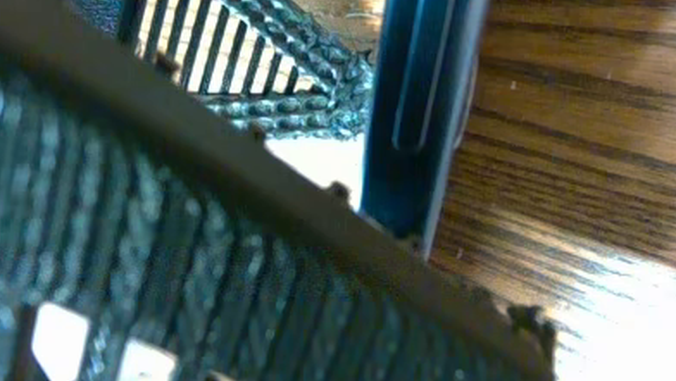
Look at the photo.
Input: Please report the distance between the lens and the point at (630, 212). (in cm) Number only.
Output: 9.6
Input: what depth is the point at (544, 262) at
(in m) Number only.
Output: 0.112
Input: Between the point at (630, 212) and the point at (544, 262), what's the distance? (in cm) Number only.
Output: 2.2
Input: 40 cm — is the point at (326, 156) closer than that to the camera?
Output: yep
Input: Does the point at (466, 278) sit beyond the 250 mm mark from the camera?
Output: nope
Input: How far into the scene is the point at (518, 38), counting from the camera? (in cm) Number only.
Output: 10.1
